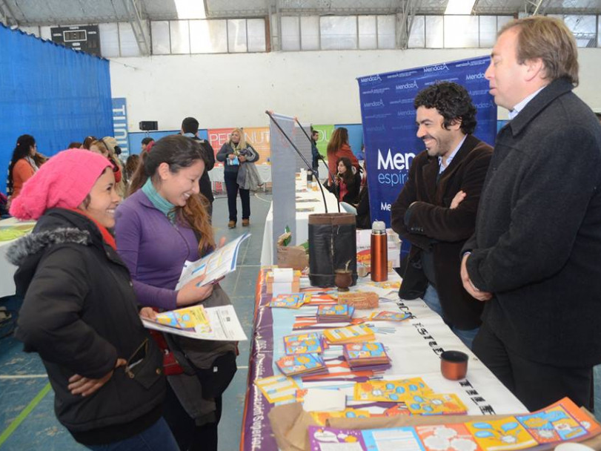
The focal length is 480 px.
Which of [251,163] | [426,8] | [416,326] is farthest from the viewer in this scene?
[426,8]

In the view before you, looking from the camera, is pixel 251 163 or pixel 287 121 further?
pixel 251 163

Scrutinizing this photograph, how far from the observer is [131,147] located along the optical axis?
13.7 m

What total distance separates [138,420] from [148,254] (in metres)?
0.65

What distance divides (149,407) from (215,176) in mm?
11340

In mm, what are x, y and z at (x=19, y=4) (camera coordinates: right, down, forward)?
(-7535, -5935, 12912)

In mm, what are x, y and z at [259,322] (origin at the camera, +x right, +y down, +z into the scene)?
(-151, 358, 1777)

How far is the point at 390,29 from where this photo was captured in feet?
44.8

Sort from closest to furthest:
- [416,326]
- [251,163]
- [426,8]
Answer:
1. [416,326]
2. [251,163]
3. [426,8]

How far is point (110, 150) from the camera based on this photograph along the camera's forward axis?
24.0 feet

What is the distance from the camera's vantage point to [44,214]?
121 cm

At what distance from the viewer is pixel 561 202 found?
1.19 meters

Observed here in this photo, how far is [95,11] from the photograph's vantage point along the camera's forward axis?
13063 millimetres

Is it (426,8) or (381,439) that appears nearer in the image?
(381,439)

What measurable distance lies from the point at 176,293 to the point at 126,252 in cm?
23

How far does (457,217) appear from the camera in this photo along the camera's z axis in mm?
1849

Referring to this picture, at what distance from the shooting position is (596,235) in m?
1.28

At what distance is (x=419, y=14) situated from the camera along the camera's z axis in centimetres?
1349

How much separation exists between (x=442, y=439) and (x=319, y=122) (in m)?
13.5

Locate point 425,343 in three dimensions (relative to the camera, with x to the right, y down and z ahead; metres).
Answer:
(0.40, 0.38, 1.54)

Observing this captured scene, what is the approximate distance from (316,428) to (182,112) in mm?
13833

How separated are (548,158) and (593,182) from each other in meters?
0.13

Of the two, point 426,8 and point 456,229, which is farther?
point 426,8
